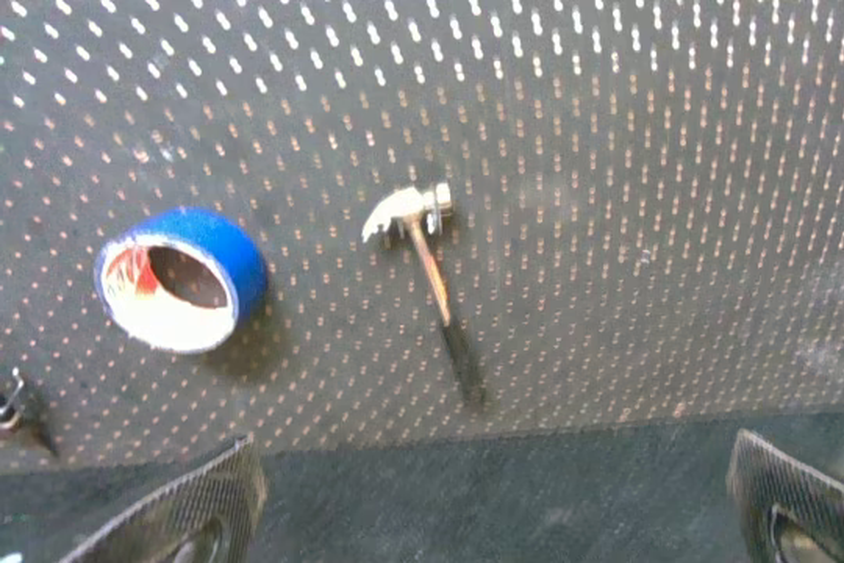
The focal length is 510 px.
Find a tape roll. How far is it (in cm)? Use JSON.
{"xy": [178, 271], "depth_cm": 37.1}
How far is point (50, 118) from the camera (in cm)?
32.9
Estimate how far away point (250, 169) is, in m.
0.347
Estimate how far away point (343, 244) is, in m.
0.377
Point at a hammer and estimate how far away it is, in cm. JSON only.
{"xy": [411, 208], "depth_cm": 35.7}
